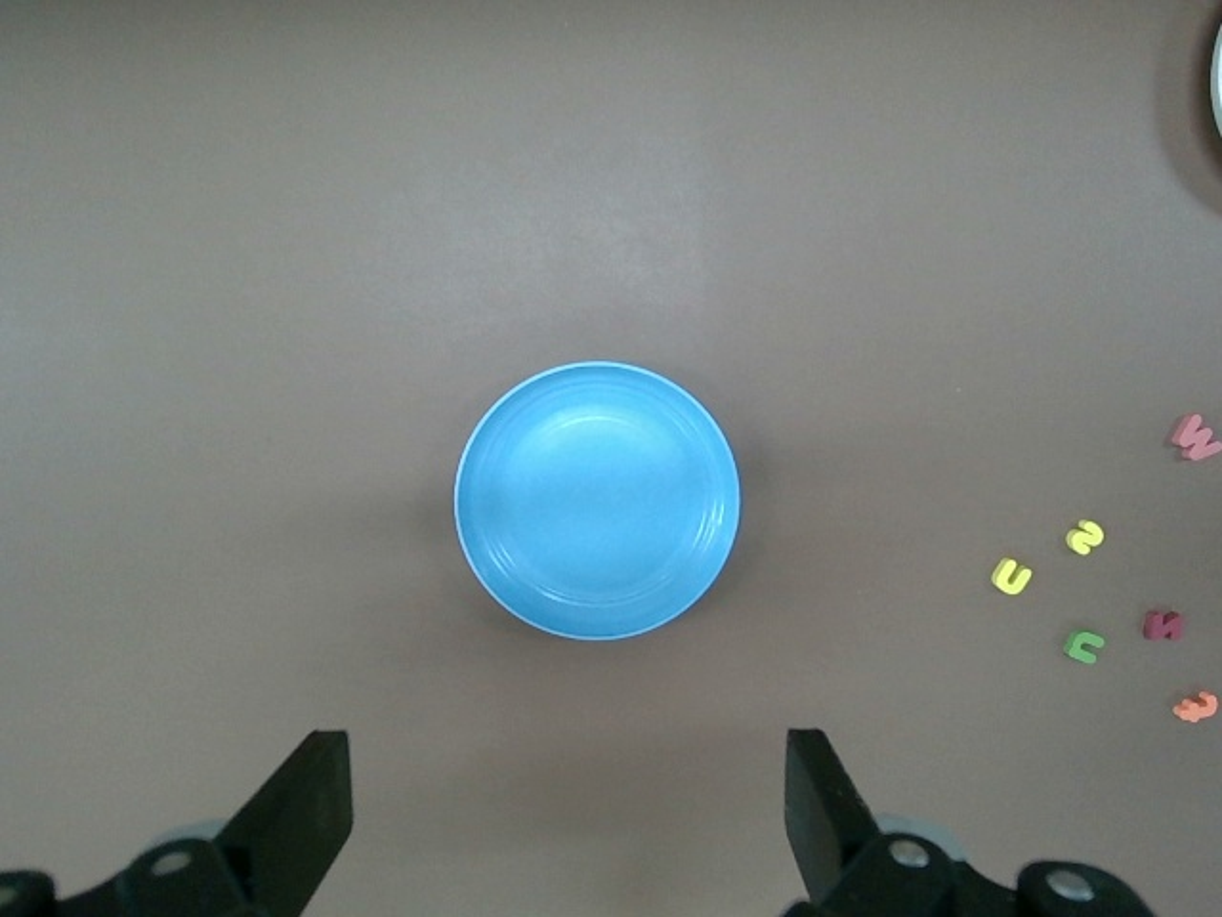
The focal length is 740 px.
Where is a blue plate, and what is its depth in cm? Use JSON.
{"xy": [596, 488], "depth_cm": 53.0}
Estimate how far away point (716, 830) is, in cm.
58.7
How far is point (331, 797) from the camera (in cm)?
14.2
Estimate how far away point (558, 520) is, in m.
0.532
